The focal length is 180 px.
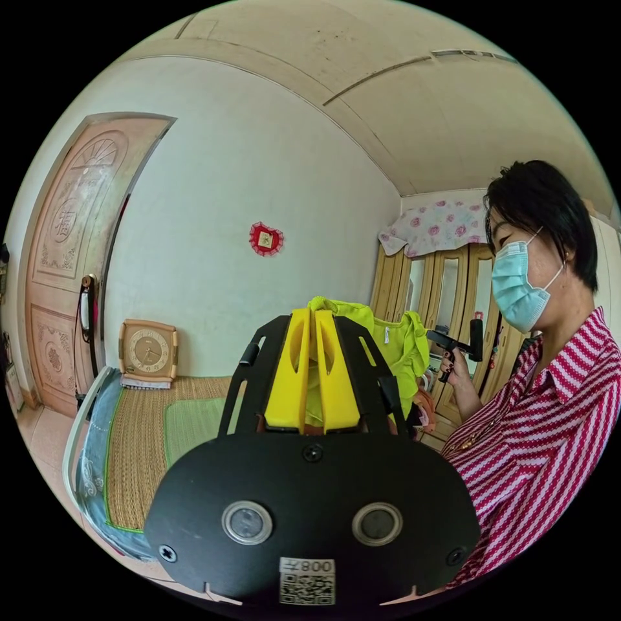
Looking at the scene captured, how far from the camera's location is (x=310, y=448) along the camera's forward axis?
0.160ft

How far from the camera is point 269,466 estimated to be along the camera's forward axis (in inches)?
1.68

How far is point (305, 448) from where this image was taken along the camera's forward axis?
4.8cm

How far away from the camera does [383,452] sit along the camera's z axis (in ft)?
0.150

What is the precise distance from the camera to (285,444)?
0.161 feet
